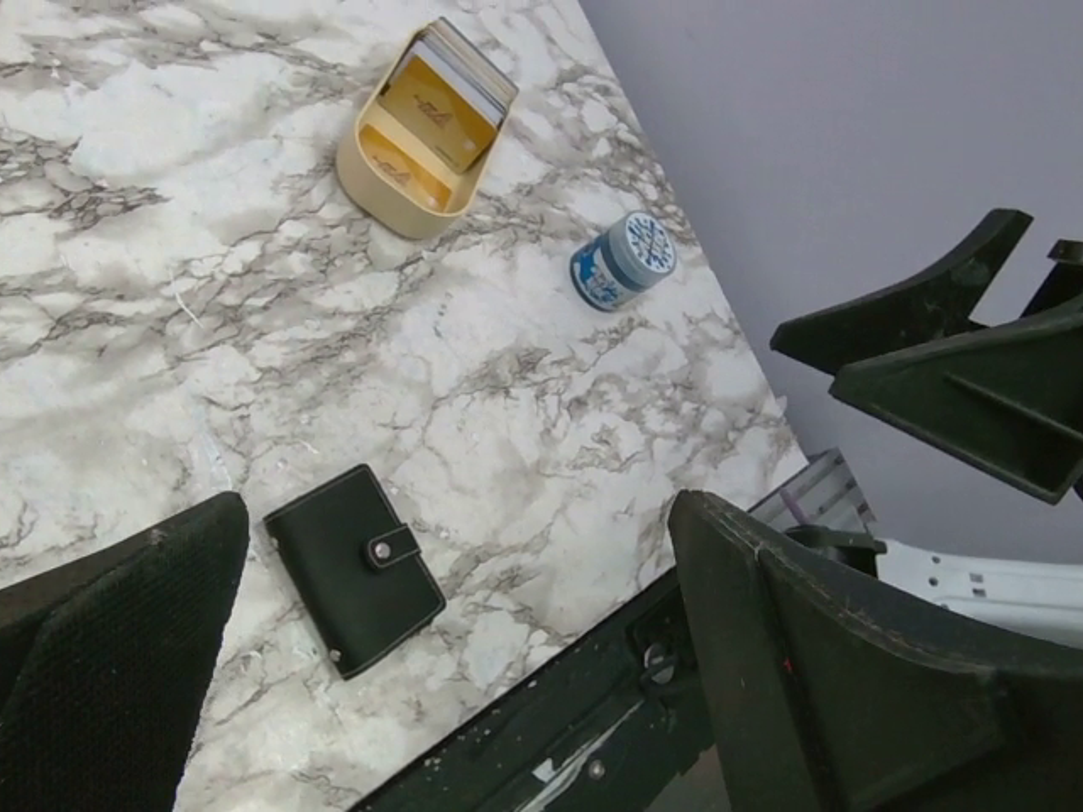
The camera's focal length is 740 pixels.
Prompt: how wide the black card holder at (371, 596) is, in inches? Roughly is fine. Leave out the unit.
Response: 3

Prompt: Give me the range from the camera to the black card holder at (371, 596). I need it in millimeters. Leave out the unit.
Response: 429

